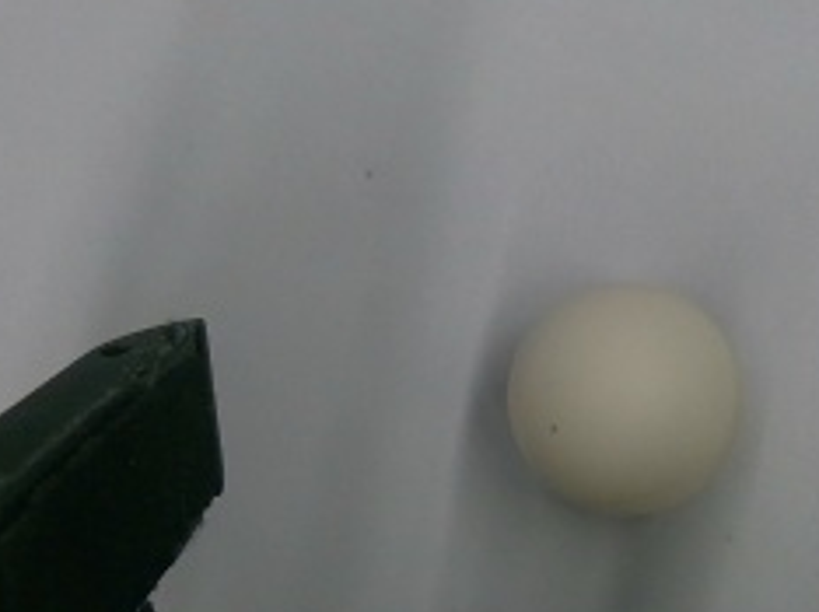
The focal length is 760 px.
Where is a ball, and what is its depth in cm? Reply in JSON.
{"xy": [624, 400], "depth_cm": 11.9}
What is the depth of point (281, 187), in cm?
17.0
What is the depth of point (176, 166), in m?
0.173
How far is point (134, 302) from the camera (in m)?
0.170
